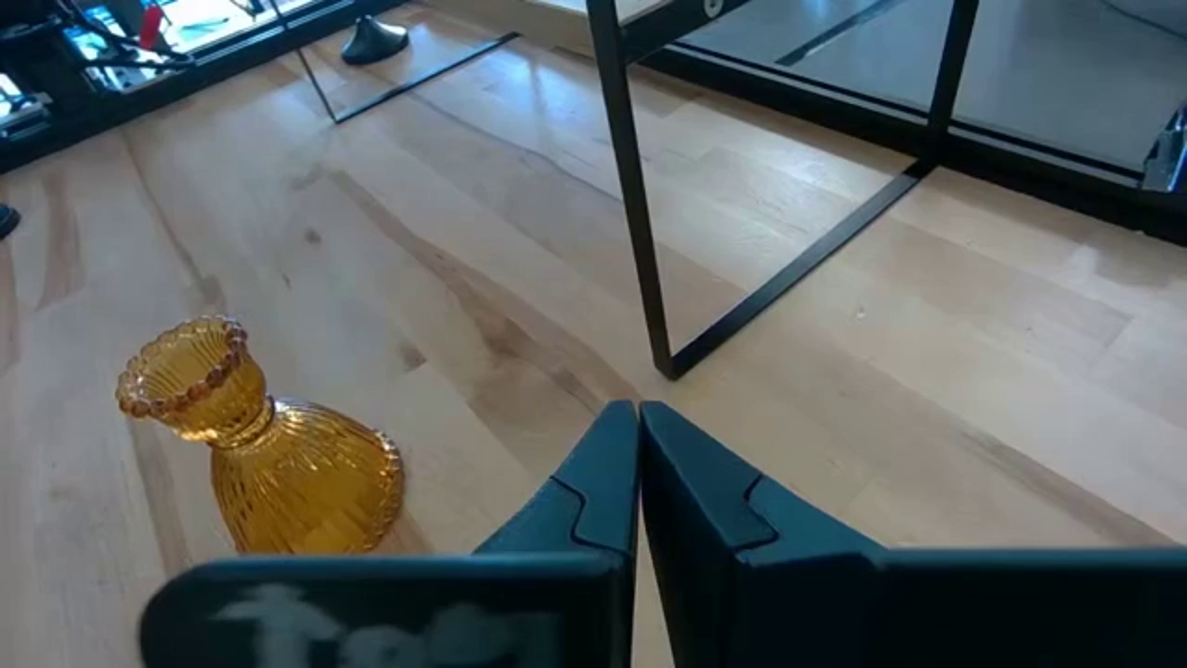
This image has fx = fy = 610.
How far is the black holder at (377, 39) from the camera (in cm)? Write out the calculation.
Real span ≈ 6.1 cm
Edge pixels: (349, 39), (408, 39)
Apparent span = 408 − 349 = 59 px
Distance from the camera = focal length × real span / apparent span = 610 × 6.1 / 59 = 63.1 cm
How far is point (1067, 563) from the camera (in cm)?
3.6
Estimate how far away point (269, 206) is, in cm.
42.4
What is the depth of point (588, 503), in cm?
6.8
